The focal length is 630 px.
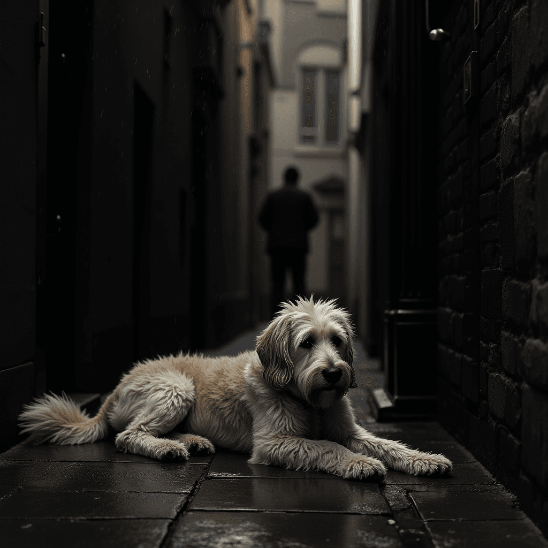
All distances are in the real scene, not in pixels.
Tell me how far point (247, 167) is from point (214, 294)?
586 cm

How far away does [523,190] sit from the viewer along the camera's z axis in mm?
2590

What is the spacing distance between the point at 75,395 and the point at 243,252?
9.25 metres

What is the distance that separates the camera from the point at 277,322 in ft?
11.2

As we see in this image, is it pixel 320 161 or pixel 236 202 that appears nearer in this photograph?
pixel 236 202

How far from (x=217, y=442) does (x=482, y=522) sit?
67.5 inches

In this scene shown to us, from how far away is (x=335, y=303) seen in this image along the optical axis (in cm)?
363

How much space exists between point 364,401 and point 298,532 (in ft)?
10.6

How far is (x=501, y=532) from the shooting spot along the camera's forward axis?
2.38 meters

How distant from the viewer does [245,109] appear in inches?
573

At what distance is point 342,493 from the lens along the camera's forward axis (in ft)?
9.39

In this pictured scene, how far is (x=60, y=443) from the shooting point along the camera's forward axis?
3859mm

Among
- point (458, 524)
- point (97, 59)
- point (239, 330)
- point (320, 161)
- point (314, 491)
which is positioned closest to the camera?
point (458, 524)

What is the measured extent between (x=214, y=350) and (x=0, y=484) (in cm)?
616

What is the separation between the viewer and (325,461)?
3.22 m

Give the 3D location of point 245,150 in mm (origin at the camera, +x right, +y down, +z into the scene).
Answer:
(-643, -2821, 14500)

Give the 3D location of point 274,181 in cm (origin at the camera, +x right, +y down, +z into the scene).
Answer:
(1, -328, 2255)

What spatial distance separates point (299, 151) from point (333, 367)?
20277mm

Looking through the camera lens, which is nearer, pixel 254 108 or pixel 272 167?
pixel 254 108

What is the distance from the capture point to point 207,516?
252cm

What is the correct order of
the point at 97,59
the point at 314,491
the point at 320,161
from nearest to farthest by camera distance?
the point at 314,491, the point at 97,59, the point at 320,161

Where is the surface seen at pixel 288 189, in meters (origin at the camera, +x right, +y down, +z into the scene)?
(0.22, -1.34, 10.05)

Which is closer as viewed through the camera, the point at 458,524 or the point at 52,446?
the point at 458,524
